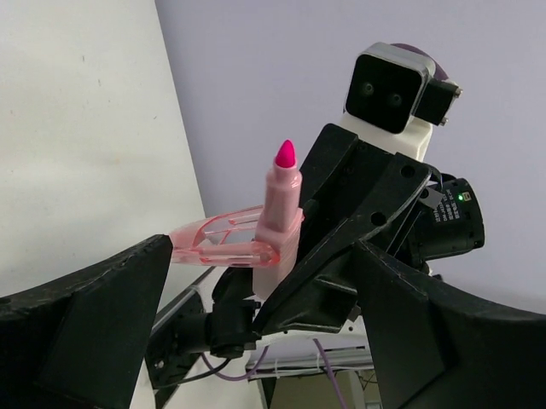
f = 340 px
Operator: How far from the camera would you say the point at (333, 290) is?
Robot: about 17cm
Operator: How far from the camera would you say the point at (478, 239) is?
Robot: about 24cm
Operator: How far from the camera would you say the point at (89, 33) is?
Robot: about 50cm
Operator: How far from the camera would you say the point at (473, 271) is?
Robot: about 71cm
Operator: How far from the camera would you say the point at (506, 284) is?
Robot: about 70cm
